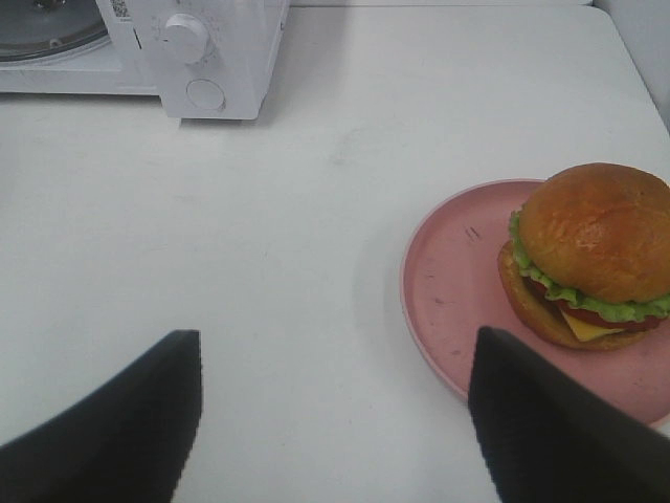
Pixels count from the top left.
Query: Distance of the shallow pink plate at column 449, row 283 from the gripper fingertips in mm? Answer in a sentence.
Result: The Euclidean distance from the gripper fingertips to the shallow pink plate at column 449, row 283 is 282 mm.
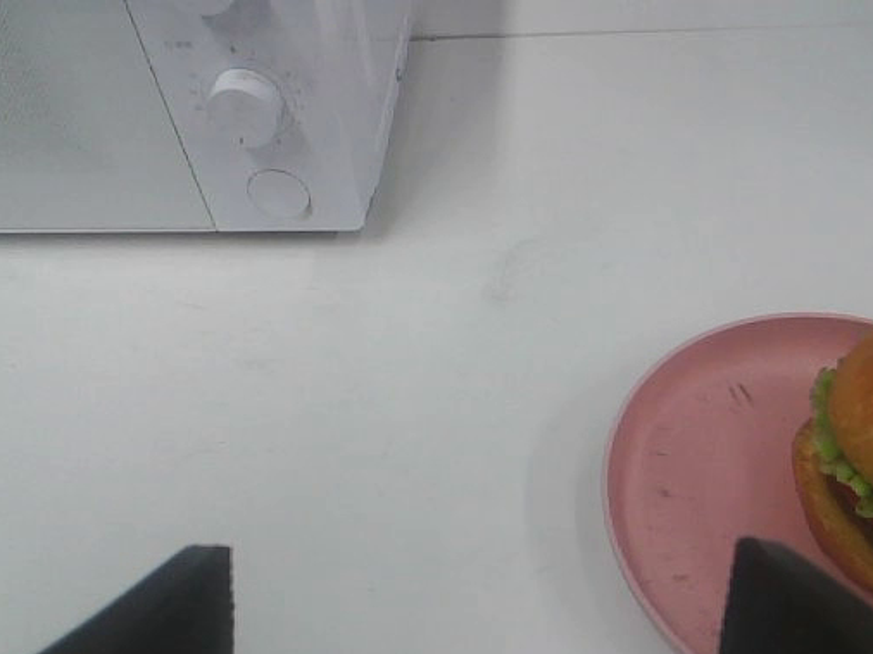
Query: Distance of the pink plate at column 703, row 482 from the gripper fingertips in mm? Answer in a sentence.
Result: The Euclidean distance from the gripper fingertips to the pink plate at column 703, row 482 is 301 mm.
